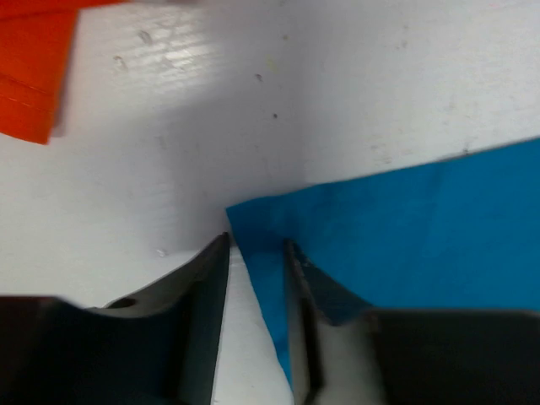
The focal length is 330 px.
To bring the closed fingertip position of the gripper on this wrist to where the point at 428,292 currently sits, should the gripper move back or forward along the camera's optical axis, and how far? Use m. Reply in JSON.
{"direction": "forward", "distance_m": 0.026}

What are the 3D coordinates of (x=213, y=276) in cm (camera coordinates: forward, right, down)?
(10.2, -1.7, 2.2)

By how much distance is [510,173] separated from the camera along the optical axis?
0.15m

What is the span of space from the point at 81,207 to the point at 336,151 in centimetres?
11.0

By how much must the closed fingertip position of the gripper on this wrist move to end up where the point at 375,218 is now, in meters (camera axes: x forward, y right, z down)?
(0.003, 0.055, -0.011)

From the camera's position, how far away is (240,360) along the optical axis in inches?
7.49

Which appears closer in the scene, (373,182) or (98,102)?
(98,102)

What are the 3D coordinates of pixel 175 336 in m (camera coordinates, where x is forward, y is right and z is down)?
(0.065, -0.019, 0.026)

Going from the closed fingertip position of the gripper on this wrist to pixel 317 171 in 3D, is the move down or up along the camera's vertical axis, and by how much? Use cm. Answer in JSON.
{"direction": "up", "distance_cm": 3.2}

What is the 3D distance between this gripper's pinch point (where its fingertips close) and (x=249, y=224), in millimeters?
9

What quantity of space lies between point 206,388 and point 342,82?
114 millimetres

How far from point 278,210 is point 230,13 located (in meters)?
0.08

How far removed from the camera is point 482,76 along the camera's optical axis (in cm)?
12.8

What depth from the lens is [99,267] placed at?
0.502ft

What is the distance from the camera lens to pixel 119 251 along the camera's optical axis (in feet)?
0.49

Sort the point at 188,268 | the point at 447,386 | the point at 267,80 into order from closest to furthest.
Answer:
the point at 447,386 < the point at 188,268 < the point at 267,80

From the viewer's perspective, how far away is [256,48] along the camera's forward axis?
11.7cm

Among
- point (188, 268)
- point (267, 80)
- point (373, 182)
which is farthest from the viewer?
point (373, 182)

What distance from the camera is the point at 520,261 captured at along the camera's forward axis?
0.17 meters

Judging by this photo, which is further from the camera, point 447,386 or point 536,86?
point 536,86

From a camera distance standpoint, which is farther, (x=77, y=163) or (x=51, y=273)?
(x=51, y=273)

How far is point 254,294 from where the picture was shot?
0.551ft

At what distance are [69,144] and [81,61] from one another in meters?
0.03

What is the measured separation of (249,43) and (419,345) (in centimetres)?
11.2

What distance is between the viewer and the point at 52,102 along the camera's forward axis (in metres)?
0.11

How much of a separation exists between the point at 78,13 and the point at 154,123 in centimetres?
4.1

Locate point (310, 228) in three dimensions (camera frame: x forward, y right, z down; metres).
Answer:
(0.152, 0.019, 0.011)
